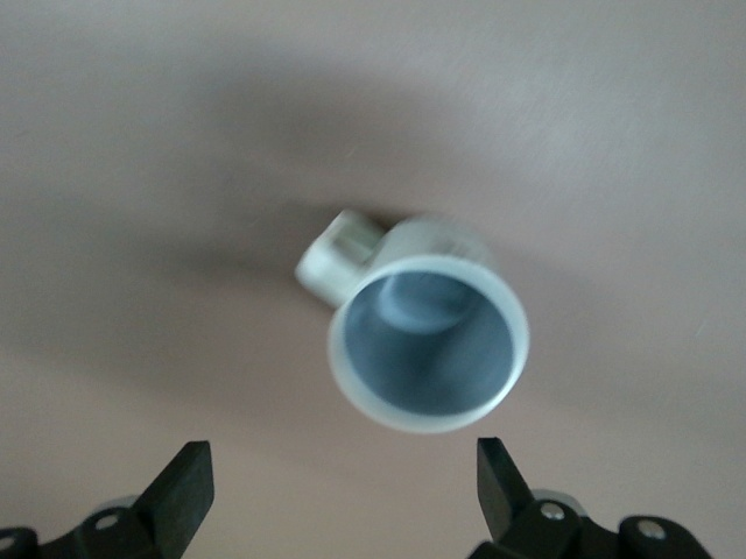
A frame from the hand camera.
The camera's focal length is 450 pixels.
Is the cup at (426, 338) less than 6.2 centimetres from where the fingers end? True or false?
False.
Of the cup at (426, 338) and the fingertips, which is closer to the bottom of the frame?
The fingertips.
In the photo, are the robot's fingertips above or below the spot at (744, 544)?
Above.
